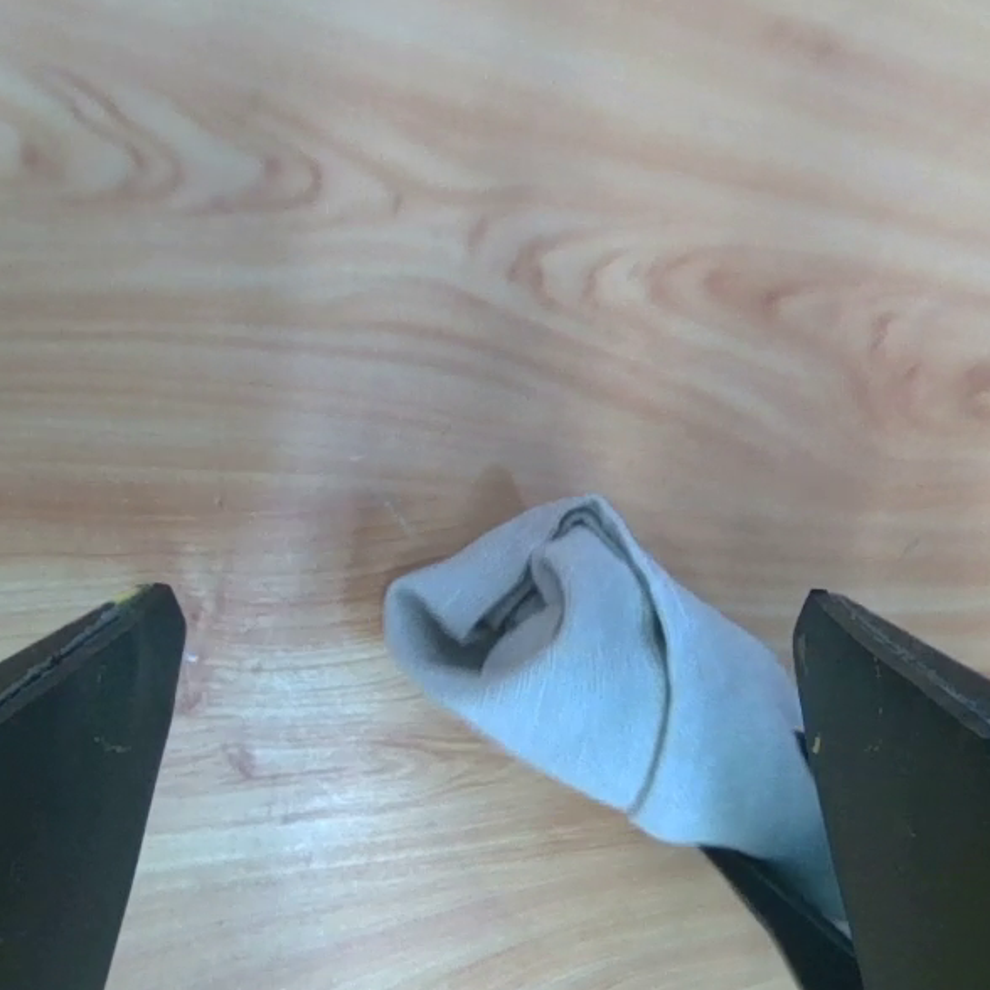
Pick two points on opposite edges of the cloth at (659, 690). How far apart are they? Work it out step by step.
Actual size ≈ 4.8 cm
Opposite edges: (586, 793), (715, 612)
Size in pixels = √((715 - 586)² + (793 - 612)²) = 222 px
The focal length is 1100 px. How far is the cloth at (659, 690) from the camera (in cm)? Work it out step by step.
Depth = focal length · actual size / size in pixels = 1100 · 4.8 / 222 = 23.8 cm
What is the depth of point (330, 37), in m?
0.23
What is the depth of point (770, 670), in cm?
25.6
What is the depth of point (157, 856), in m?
0.23
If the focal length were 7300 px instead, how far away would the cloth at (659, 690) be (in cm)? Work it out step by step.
Depth = focal length · actual size / size in pixels = 7300 · 4.8 / 222 = 157.8 cm
